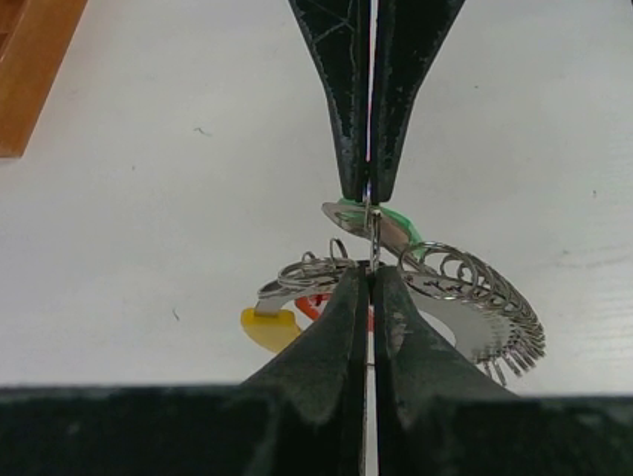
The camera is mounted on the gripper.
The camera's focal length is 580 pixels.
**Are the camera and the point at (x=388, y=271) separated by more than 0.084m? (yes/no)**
yes

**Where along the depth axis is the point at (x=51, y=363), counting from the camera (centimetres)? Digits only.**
40.1

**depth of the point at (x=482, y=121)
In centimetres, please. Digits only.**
35.8

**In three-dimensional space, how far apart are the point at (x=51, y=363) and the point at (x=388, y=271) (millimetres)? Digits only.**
333

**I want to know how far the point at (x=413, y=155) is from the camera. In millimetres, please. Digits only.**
366

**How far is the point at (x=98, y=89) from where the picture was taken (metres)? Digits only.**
0.488

